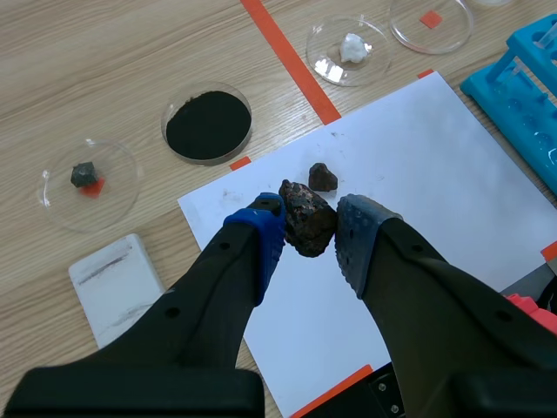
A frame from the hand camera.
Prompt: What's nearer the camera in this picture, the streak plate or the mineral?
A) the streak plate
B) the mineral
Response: B

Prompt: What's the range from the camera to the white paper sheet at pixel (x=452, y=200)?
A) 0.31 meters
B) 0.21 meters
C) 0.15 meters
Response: A

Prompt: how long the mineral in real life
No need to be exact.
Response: 0.03 meters

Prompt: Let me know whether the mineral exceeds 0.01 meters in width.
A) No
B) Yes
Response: B

